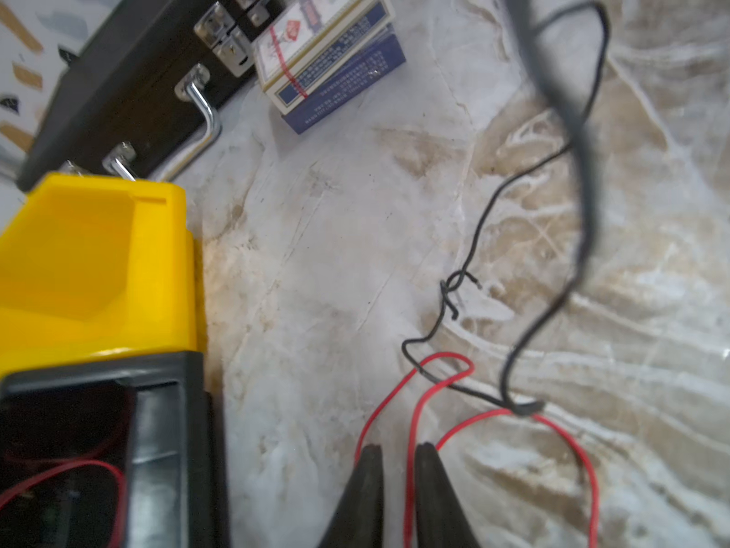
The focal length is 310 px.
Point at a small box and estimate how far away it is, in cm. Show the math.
Position in the image: (379, 58)
Opposite edges: (294, 130), (398, 42)
Size in the image = sqrt((398 - 294)^2 + (130 - 42)^2) = 136 px
Physical size ≈ 8.6 cm
Distance from the camera = focal length * physical size / size in the image = 310 * 8.6 / 136 = 19.6 cm
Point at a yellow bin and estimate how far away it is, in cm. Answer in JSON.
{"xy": [81, 286], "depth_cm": 22.4}
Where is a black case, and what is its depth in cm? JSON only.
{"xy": [114, 103], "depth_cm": 25.3}
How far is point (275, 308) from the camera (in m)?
0.178
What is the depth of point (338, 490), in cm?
12.9
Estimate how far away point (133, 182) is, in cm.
19.9
